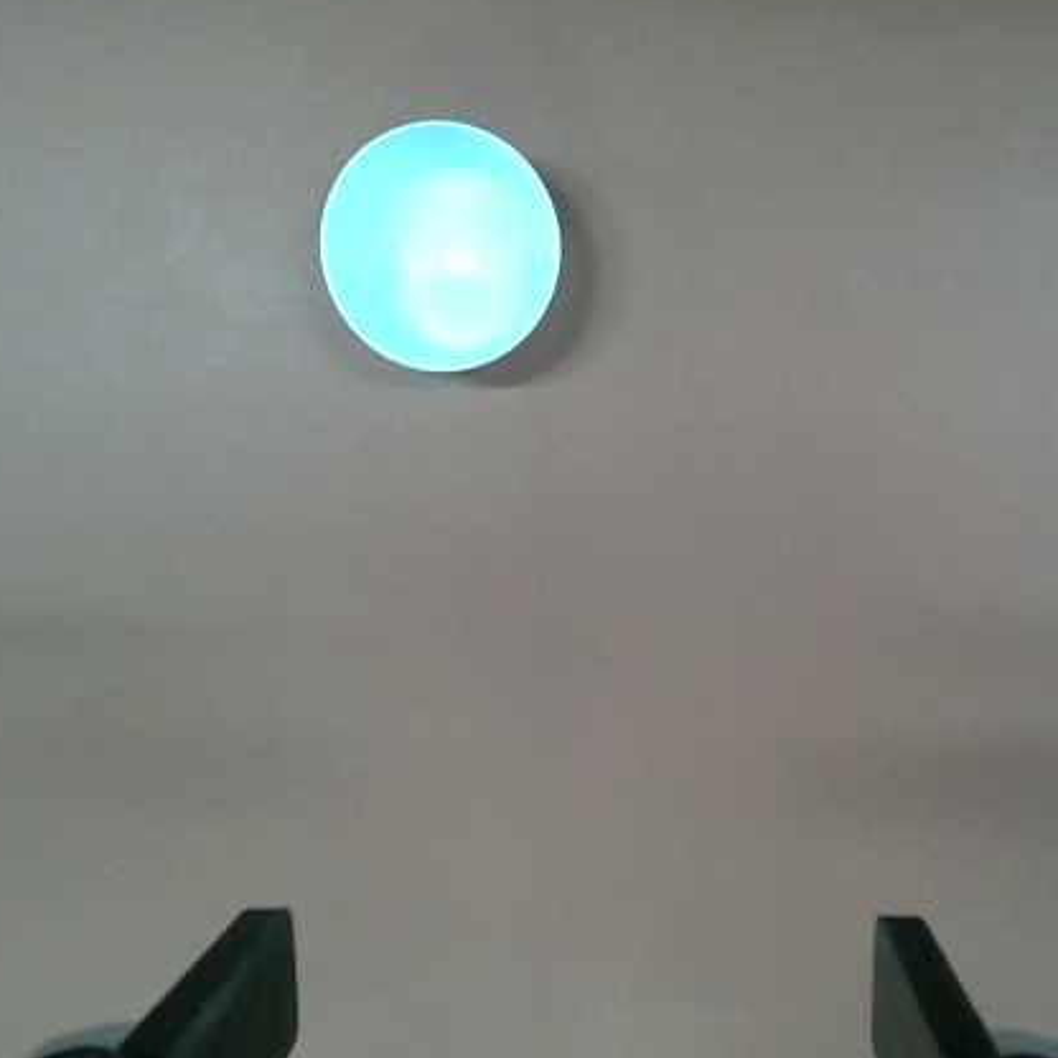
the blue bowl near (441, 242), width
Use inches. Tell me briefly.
Somewhere near 4.7 inches.
